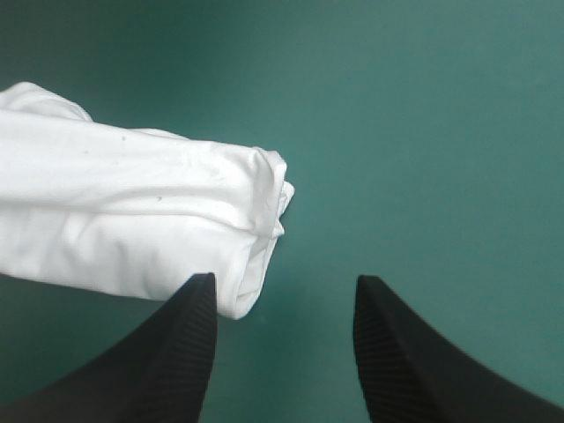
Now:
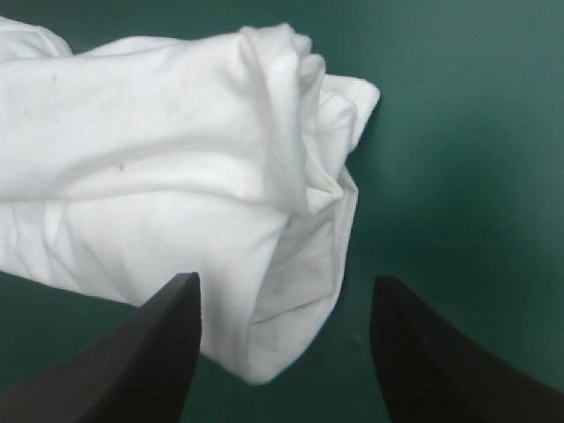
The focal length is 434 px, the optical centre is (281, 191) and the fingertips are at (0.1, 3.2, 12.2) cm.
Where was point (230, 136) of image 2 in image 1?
[237, 194]
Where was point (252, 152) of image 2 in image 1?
[244, 205]
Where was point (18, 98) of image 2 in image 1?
[79, 143]
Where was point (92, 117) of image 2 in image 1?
[155, 167]
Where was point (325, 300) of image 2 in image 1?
[253, 293]
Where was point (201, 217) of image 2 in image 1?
[210, 232]
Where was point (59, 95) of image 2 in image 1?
[125, 149]
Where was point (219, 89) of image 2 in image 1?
[240, 170]
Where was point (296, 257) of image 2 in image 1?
[246, 265]
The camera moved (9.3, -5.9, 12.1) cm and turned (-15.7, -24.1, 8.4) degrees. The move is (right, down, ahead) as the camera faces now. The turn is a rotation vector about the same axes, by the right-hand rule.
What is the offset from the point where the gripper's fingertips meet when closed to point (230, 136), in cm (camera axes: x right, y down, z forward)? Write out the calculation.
Same point in image 1: (237, 194)
Lens distortion: small
Corrected for the turn = (237, 194) rotated by (15.7, 24.1, -8.4) degrees = (419, 61)
Shift in x = 419 - 230 = 189 px
Pixels from centre = 419 - 281 = 138 px
Depth = (focal length · move right - pixels from centre · move ahead) / shift = (434 · 9.3 - 138 · 12.1) / 189 = (4036.2 - 1669.8) / 189 = 2366.4 / 189 = 12.5 cm
Right of the camera = (x - centre x) · depth / focal length = (230 - 281) · 12.5 / 434 = -1.5 cm
Down from the camera = (y - centre y) · depth / focal length = (136 - 191) · 12.5 / 434 = -1.6 cm
From the fingertips = (right, down, depth) - fingertips = (-1.5, -1.6, 12.5) - (0.1, 3.2, 12.2) = (-1.6, -4.8, 0.3) cm
Between the fingers? no
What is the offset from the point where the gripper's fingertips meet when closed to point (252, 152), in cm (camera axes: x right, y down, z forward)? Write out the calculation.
Same point in image 1: (244, 205)
Lens distortion: small
Corrected for the turn = (244, 205) rotated by (15.7, 24.1, -8.4) degrees = (428, 71)
Shift in x = 428 - 252 = 176 px
Pixels from centre = 428 - 281 = 147 px
Depth = (focal length · move right - pixels from centre · move ahead) / shift = (434 · 9.3 - 147 · 12.1) / 176 = (4036.2 - 1778.7) / 176 = 2257.5 / 176 = 12.8 cm
Right of the camera = (x - centre x) · depth / focal length = (252 - 281) · 12.8 / 434 = -0.9 cm
Down from the camera = (y - centre y) · depth / focal length = (152 - 191) · 12.8 / 434 = -1.2 cm
From the fingertips = (right, down, depth) - fingertips = (-0.9, -1.2, 12.8) - (0.1, 3.2, 12.2) = (-1.0, -4.4, 0.6) cm
Between the fingers? no
